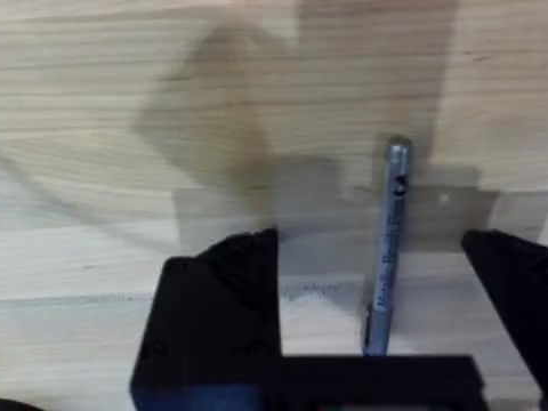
1. how far away is the spot at pixel (432,75) from the camera in this shot
Give it in millimetres. Answer in a sentence.
It's 165 mm away.
2. What's the z-distance of the spot at pixel (98,255) from the camera in millimetres? Tell me briefly.
Looks like 212 mm.
3. Give the depth of the spot at pixel (238,123) relative to the camera. Give it in millimetres. Tell me briefly.
Maybe 175 mm.
4. what is distance between the spot at pixel (11,289) and the spot at pixel (391,34)
Give it in millimetres. Tell me briefly.
Roughly 226 mm in a straight line.
5. is the spot at pixel (39,80) more distant from the lens than the spot at pixel (11,289)
Nope
